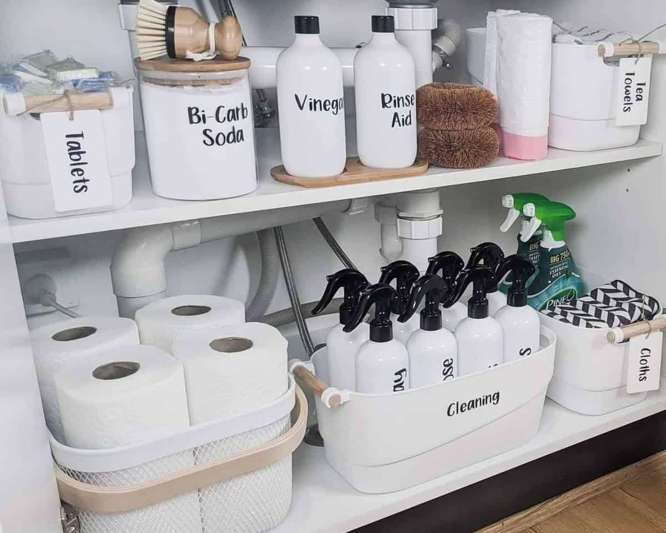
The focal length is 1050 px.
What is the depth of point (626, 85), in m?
1.37
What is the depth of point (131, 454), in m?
1.09
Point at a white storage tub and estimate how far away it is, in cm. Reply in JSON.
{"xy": [434, 423], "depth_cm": 126.0}
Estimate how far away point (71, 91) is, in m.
1.10
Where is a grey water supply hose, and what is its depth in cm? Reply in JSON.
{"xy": [293, 292], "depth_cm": 144.4}
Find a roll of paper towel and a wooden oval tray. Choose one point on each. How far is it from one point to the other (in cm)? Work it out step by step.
Roll of paper towel: at (525, 83), depth ≈ 134.0 cm
Wooden oval tray: at (352, 174), depth ≈ 124.4 cm
Offset across the image ≈ 25.6 cm
Depth offset = 134.0 − 124.4 = 9.6 cm
Total distance = √(offset across the image² + depth offset²) = √(25.6² + 9.6²) = 27.3 cm
